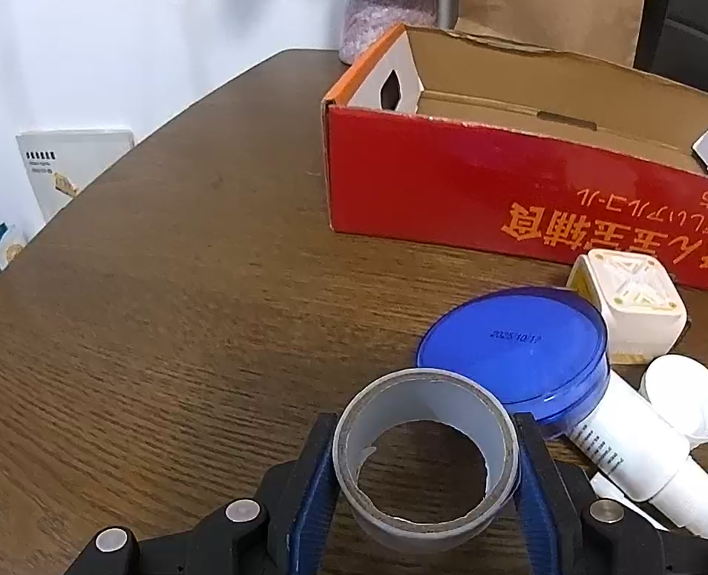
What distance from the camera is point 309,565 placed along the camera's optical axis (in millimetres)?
70

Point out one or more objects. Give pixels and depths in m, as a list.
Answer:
- grey tape roll (424, 467): 0.141 m
- blue lid (511, 346): 0.141 m
- open red cardboard box (545, 207): 0.193 m

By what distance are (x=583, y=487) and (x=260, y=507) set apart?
62mm

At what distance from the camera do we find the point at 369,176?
0.21m

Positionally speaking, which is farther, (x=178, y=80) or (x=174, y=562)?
(x=178, y=80)

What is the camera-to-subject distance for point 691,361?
0.15 m

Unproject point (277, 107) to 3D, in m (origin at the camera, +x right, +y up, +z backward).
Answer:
(-0.070, 0.156, -0.374)

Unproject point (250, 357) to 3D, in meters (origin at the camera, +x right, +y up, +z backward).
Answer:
(-0.041, -0.027, -0.176)

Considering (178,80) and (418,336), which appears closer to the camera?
(418,336)

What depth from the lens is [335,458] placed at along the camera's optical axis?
3.78 inches

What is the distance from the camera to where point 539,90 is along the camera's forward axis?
35.3cm

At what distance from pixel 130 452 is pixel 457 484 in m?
0.12

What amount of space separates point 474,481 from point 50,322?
20.5cm

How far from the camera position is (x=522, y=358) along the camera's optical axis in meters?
0.14

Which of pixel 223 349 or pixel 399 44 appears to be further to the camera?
pixel 399 44

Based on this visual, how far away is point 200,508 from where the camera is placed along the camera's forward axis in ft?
0.43

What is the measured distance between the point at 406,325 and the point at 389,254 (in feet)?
0.15

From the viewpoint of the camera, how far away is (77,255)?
0.23 metres
